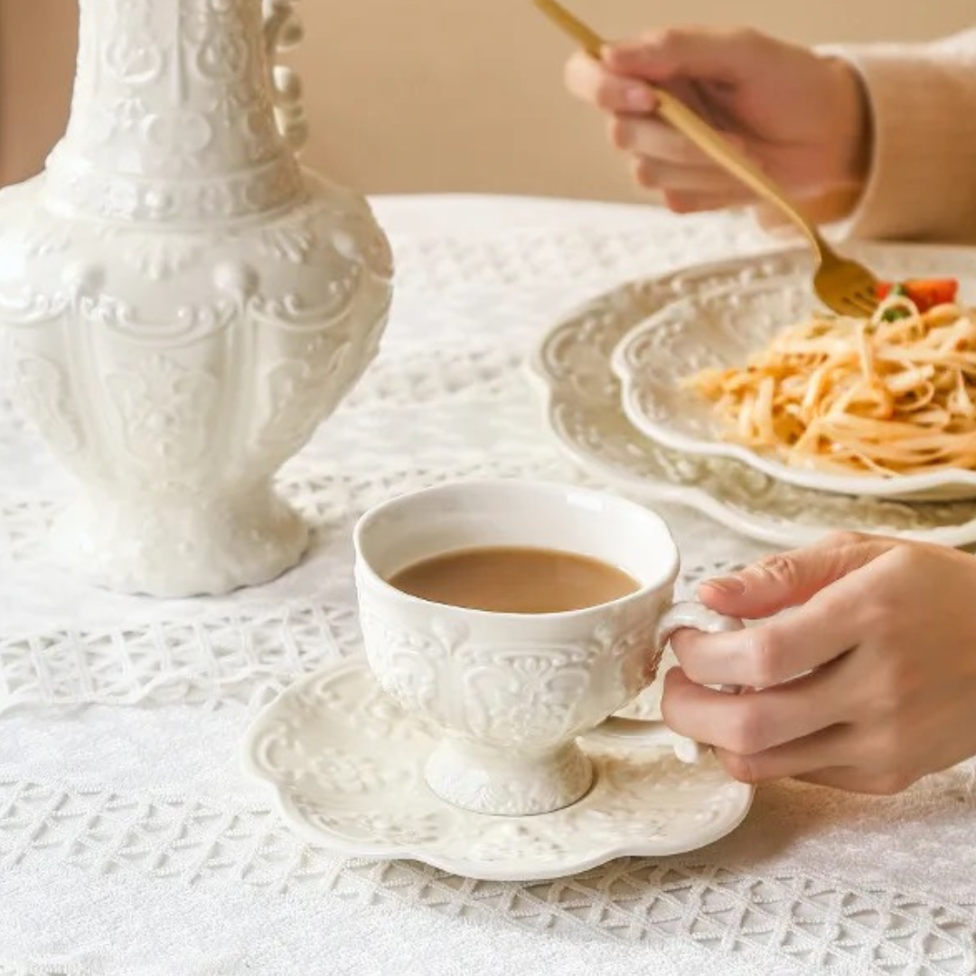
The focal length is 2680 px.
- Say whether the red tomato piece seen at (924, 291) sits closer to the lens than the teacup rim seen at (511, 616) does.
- Nope
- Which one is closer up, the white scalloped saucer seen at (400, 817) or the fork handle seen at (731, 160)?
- The white scalloped saucer
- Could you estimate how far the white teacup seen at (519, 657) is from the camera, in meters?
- 0.710 meters
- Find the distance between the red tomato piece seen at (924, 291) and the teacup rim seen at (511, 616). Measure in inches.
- 14.6 inches
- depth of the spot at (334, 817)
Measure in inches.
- 28.6 inches
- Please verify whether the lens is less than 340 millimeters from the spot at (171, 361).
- Nope
